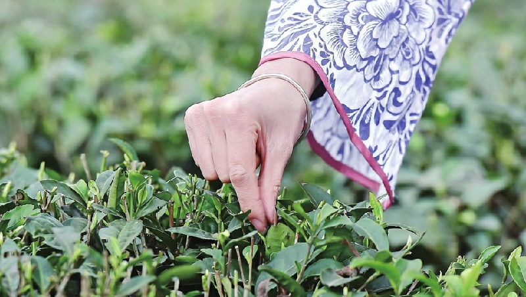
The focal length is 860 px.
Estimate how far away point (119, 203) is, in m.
0.711
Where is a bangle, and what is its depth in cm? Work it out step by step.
Pixel: (294, 85)
Edges: (264, 73), (310, 121)
Size in pixels = √((310 − 264)² + (121 − 73)²) = 66 px
Physical size ≈ 5.7 cm
Depth = focal length × physical size / size in pixels = 860 × 5.7 / 66 = 74.3 cm
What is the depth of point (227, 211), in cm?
72.2
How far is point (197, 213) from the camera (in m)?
0.726
